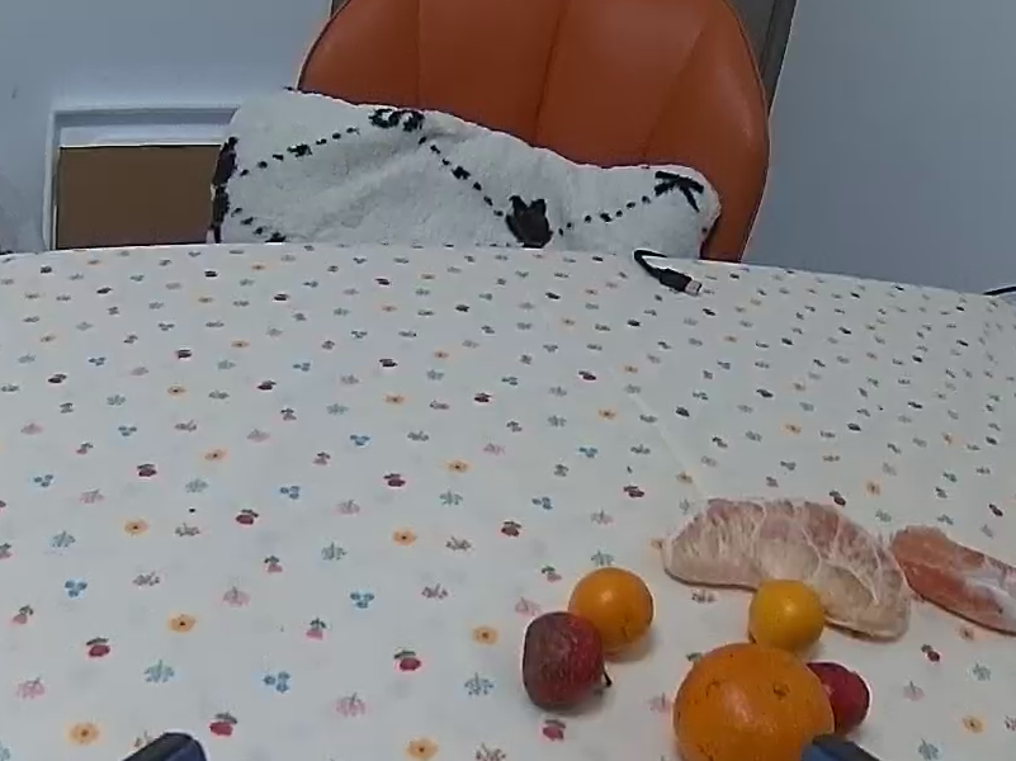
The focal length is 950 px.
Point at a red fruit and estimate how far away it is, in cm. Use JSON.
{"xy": [561, 648], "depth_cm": 25.1}
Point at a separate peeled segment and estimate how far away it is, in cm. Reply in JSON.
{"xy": [962, 580], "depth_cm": 31.5}
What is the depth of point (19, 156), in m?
1.44
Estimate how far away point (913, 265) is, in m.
1.40
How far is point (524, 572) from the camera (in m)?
0.31
